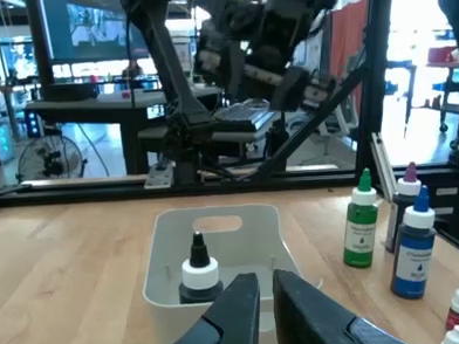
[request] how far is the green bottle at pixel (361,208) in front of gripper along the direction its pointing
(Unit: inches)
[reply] It's 12.8 inches.
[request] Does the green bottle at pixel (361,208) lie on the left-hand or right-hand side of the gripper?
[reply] Right, I think.
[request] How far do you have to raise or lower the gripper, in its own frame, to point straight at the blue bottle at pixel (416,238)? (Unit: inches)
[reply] The up/down offset of the blue bottle at pixel (416,238) from the tool axis, in the gripper's frame, is 3.8 inches down.
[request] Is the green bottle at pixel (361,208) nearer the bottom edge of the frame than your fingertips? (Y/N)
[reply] N.
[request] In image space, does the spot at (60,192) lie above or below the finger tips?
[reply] In the picture, the spot at (60,192) is above the finger tips.
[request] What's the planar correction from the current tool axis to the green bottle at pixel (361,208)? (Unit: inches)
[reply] The gripper should go 5.7 inches to the right and 3.6 inches down.
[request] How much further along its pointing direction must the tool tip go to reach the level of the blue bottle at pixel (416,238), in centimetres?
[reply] Looks like 25.6 centimetres.
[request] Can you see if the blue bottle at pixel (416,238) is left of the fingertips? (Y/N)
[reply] N
